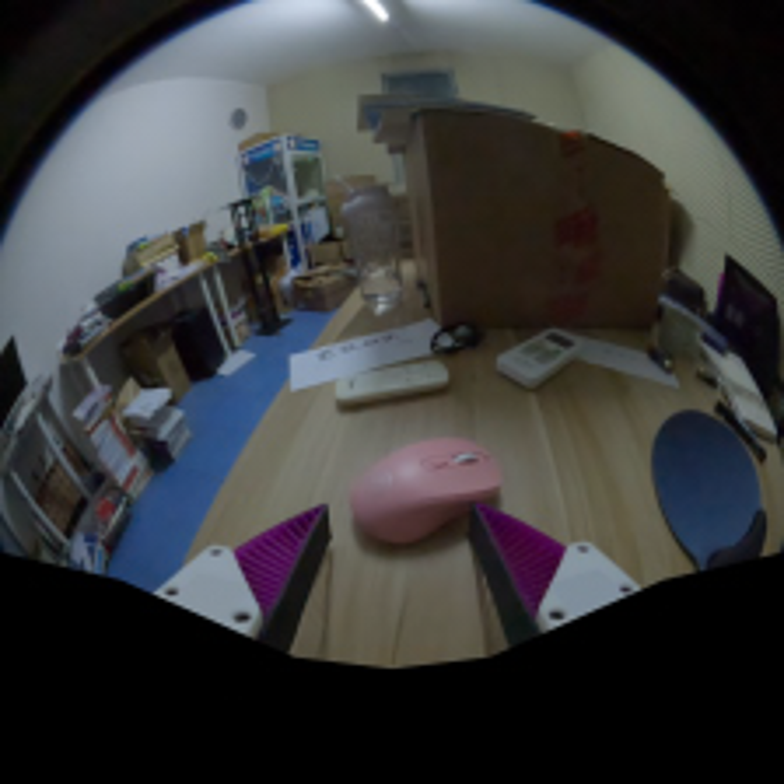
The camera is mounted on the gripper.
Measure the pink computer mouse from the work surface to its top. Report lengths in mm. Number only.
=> 38
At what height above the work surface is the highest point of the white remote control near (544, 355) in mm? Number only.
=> 18
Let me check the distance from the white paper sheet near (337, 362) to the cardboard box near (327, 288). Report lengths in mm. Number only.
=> 2183
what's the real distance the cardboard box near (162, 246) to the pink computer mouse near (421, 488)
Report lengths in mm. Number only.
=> 2410
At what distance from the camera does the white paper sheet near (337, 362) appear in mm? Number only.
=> 394
